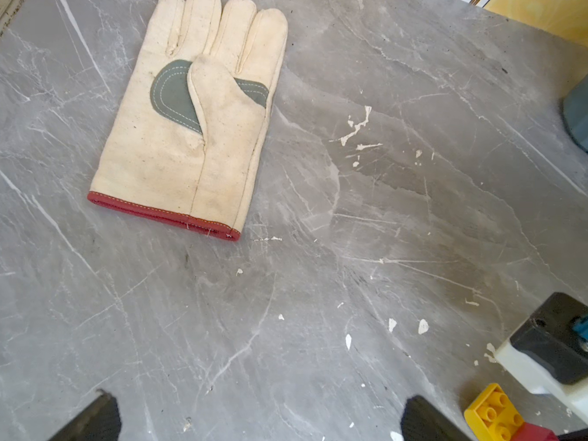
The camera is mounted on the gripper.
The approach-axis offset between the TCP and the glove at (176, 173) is 19 cm.
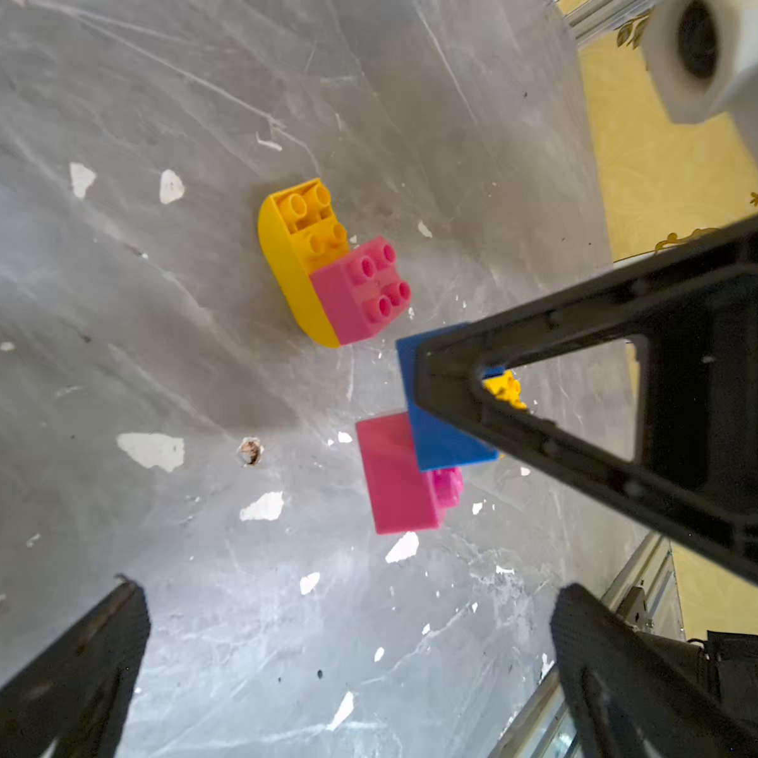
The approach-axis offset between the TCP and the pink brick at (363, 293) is 10 cm.
